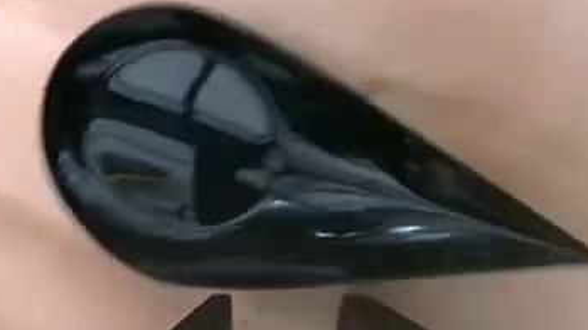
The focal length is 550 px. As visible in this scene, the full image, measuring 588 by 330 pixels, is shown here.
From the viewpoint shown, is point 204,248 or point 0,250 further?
point 0,250

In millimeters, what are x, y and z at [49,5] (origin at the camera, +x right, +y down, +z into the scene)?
(-51, -33, 113)

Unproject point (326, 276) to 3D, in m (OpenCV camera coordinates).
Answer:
(0.005, 0.018, 0.090)

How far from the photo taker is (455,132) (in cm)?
10.3

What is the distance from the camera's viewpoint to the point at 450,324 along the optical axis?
108 mm

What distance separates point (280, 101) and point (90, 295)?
2.65 inches

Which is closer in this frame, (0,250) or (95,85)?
(95,85)

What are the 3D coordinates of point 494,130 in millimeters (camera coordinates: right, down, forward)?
(35, -6, 101)

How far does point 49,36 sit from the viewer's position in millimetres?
114

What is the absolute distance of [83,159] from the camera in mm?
93

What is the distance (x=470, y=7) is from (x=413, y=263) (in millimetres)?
45

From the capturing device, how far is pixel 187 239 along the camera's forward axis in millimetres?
91

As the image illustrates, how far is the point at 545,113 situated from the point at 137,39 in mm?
70

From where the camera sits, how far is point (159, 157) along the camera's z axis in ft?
0.294

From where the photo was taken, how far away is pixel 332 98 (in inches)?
3.36

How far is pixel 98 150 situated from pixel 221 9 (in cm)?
3.6

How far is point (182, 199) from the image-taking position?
3.54 inches

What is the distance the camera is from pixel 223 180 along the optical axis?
88 mm

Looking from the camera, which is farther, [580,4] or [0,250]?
[0,250]

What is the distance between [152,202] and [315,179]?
0.028 metres
